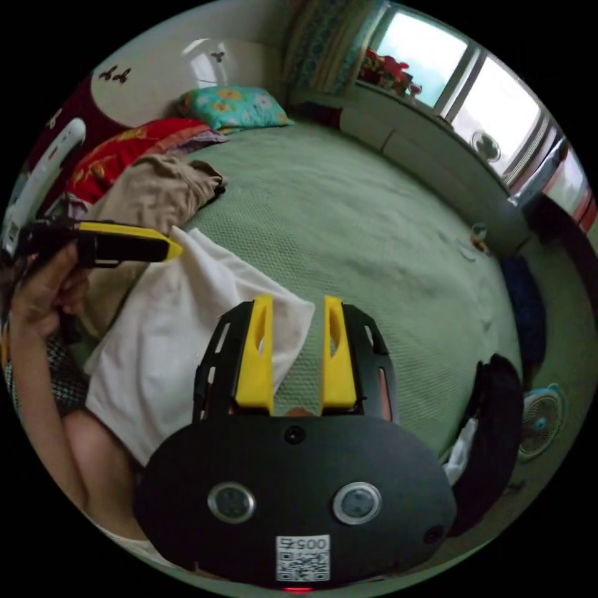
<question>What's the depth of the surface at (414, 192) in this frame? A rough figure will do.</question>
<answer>Around 0.68 metres.</answer>
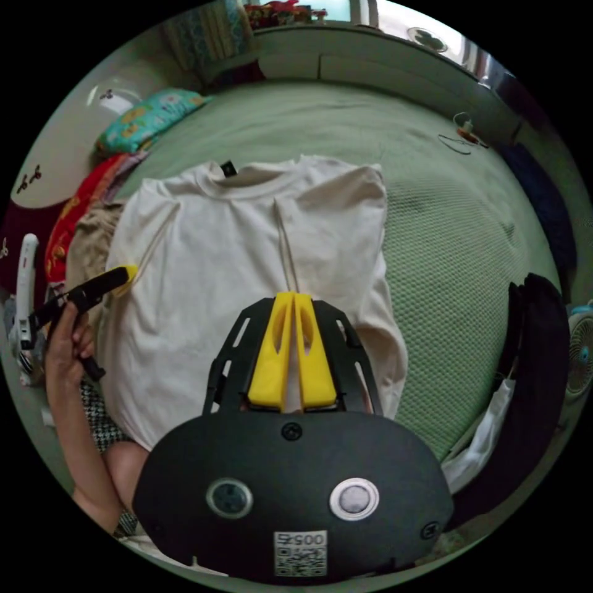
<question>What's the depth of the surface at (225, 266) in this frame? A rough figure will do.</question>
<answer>Around 0.21 metres.</answer>
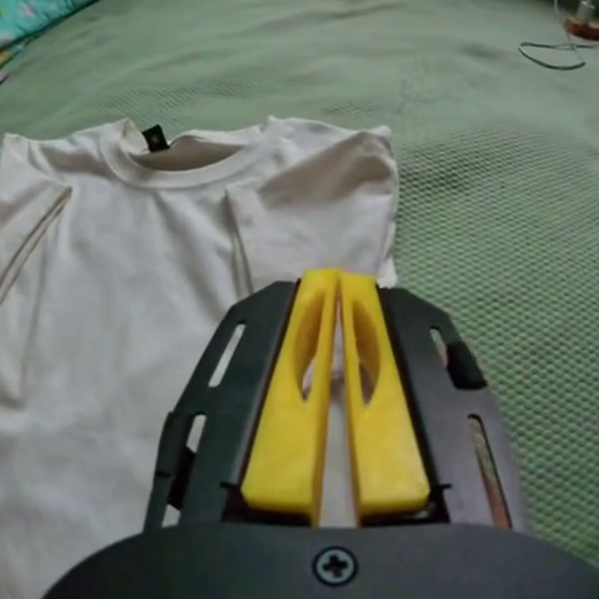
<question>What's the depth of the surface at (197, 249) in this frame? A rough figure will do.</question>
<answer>Around 0.31 metres.</answer>
